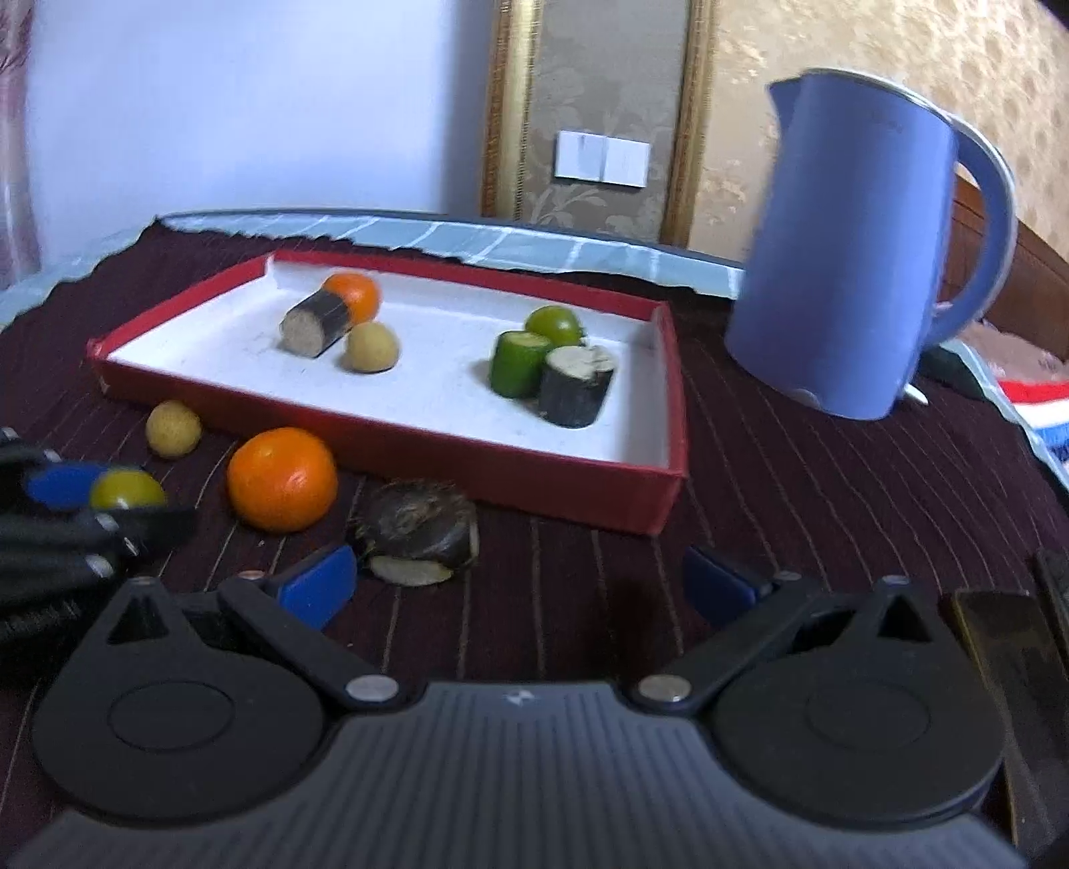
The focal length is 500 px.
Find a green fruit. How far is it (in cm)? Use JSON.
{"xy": [551, 321], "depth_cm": 28.8}
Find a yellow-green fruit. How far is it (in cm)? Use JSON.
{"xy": [172, 430], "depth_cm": 19.3}
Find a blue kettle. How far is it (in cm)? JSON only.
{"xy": [833, 318], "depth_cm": 27.2}
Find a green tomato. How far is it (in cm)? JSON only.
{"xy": [124, 486], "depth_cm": 14.8}
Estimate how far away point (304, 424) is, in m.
0.19
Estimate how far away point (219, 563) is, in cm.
15.9
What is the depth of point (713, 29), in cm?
67.8
